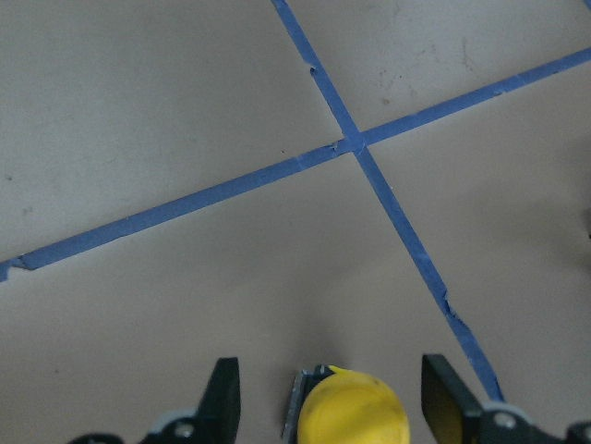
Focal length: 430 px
From the camera, how far is the surface at (x=102, y=91)? Tell me briefly.
26.1 cm or so.
Depth reading at the surface at (x=18, y=117)? Answer in a sentence.
It's roughly 24.9 cm from the lens.
What is the distance between the camera and the surface at (x=511, y=246)? Tell me briefly.
About 26.0 cm.
Estimate depth: the surface at (x=463, y=59). Tell me briefly.
Roughly 30.3 cm from the viewpoint.
the depth at the surface at (x=499, y=236)? Tell me briefly.
Looks like 26.1 cm.
what depth is the surface at (x=230, y=428) at
Answer in a sentence.
Its depth is about 13.4 cm.
